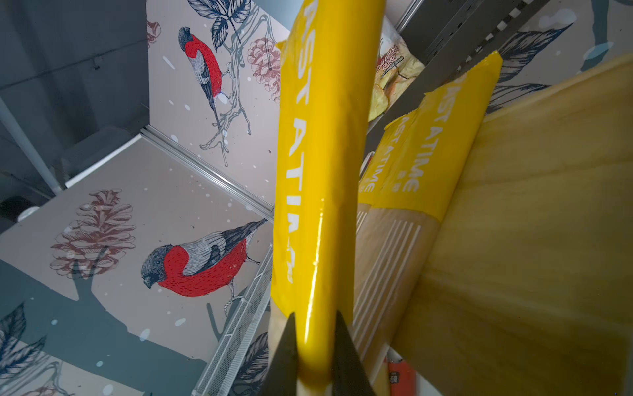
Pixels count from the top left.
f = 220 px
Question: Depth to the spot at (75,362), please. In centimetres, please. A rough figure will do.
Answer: 48

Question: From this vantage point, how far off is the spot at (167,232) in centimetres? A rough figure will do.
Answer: 69

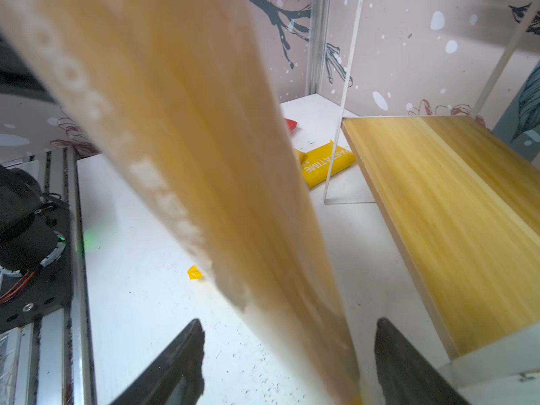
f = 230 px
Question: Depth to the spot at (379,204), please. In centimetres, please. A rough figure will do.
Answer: 21

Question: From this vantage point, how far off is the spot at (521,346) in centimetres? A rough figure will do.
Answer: 8

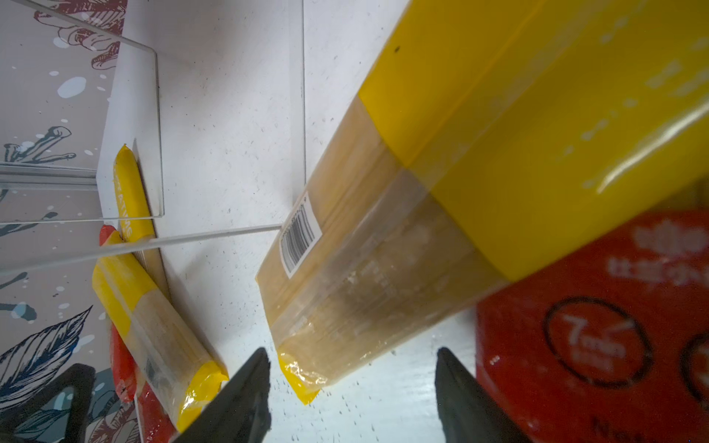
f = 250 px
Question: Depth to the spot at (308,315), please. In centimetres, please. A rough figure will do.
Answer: 12

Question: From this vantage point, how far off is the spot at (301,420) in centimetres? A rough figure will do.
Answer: 18

